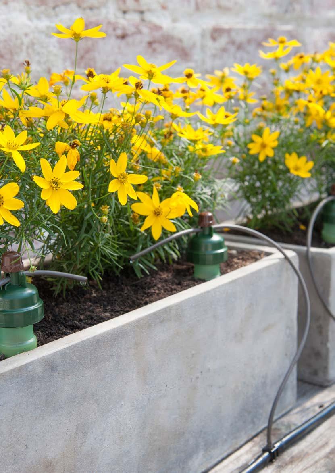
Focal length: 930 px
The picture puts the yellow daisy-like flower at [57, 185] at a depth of 82.7 centimeters.
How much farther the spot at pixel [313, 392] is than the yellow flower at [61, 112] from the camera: 30.9 centimeters.
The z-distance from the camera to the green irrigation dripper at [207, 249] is 101.0 centimeters.
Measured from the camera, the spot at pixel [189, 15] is 135.1 centimeters away.
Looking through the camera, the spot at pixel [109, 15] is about 122.7 centimeters away.
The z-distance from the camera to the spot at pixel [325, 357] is 117.2 centimeters.
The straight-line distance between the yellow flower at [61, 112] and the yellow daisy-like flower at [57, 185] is 7.4 centimeters.
